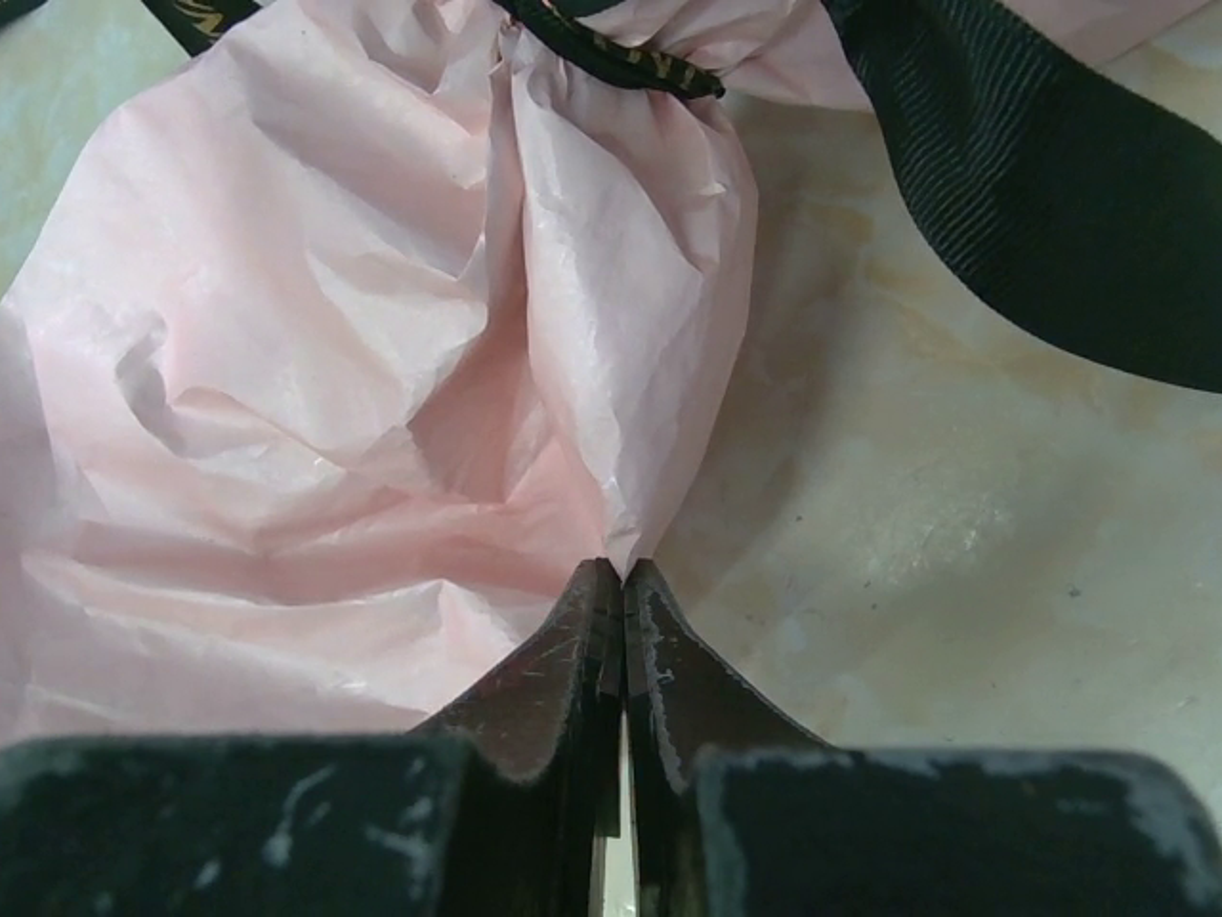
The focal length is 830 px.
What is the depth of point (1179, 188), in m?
0.14
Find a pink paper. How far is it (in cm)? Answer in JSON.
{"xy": [331, 392], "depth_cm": 14.4}
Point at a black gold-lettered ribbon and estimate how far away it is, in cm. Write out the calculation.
Position in the image: (1112, 230)
Edges: (1078, 353), (1211, 137)
Span in the image = sqrt((1211 - 1078)**2 + (353 - 137)**2) = 254 px
True span ~ 4.2 cm
Distance from the camera = focal length * true span / span in the image = 830 * 4.2 / 254 = 13.7 cm
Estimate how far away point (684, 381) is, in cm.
13.2
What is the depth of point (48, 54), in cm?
31.3
